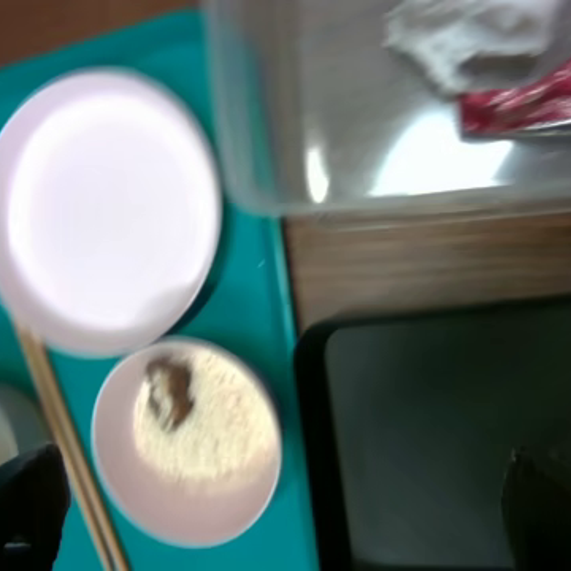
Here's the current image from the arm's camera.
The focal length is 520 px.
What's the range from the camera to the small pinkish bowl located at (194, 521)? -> 32.4 centimeters
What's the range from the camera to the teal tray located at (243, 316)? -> 33.4 centimeters
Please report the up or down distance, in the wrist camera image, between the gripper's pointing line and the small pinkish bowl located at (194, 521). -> Down by 20.0 centimeters
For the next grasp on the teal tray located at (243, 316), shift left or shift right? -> Left
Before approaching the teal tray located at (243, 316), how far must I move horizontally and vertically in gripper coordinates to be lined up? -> Left by 2.7 centimeters / down by 8.7 centimeters
